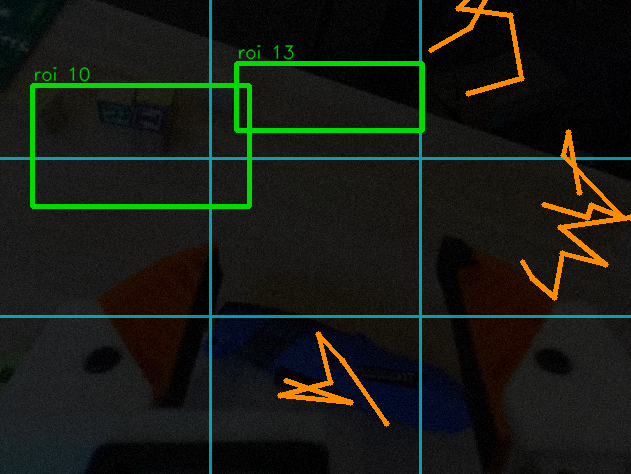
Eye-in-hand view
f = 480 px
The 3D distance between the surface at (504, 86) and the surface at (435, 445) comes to 167.9 cm.
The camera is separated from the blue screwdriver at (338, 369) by 33.2 cm.
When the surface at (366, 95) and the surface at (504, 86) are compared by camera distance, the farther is the surface at (504, 86).
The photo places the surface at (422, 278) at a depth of 43.0 cm.
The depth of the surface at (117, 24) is 49.5 cm.
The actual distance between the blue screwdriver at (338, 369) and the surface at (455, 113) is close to 147.1 cm.
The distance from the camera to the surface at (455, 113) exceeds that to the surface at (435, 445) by 127.1 cm.
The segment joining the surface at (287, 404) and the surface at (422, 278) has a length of 16.4 cm.
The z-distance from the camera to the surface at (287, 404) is 35.2 cm.
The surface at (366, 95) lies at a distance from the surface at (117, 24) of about 27.0 cm.
